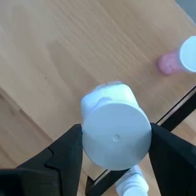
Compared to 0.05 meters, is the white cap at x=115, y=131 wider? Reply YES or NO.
NO

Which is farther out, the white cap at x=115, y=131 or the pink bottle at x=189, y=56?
the pink bottle

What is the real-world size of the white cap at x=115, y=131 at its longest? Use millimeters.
around 57 millimeters

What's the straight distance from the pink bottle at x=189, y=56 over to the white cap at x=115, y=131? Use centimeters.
around 8.1 centimeters

